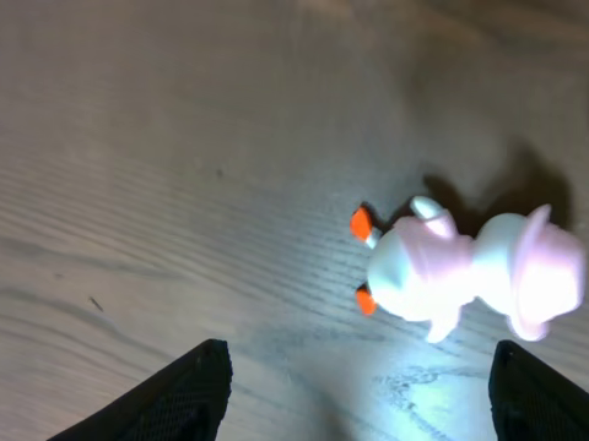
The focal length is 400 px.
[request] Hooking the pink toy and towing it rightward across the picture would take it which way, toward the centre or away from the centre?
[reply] Away from the centre.
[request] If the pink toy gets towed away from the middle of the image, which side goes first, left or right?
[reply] Right.
